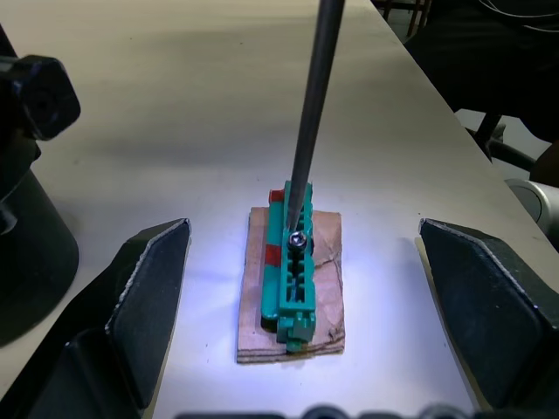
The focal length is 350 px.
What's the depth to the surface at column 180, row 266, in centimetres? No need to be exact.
10
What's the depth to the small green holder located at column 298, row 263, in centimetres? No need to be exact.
9
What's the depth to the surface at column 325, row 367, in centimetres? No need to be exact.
9
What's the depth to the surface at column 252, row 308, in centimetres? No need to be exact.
9
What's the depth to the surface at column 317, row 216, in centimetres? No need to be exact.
11
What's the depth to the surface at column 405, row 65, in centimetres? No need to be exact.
21
